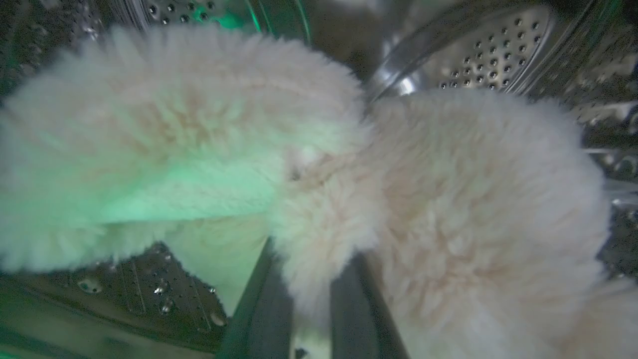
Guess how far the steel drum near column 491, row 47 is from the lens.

Around 282 millimeters.

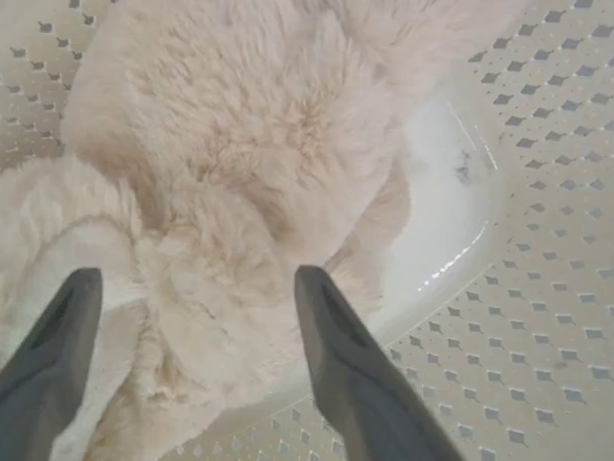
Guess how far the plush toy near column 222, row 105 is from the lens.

Around 140 millimeters.

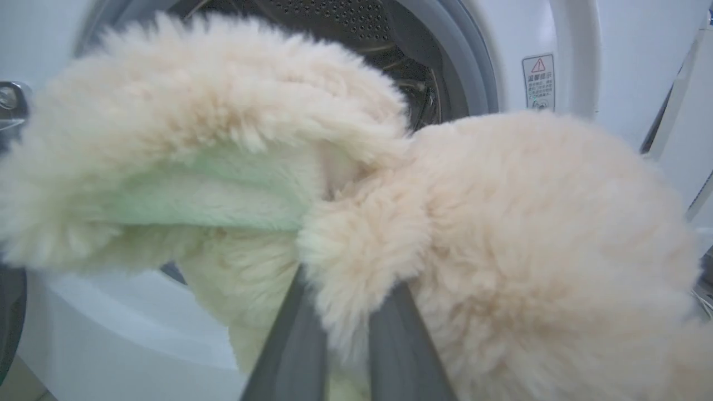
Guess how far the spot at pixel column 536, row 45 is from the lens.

Around 203 millimeters.

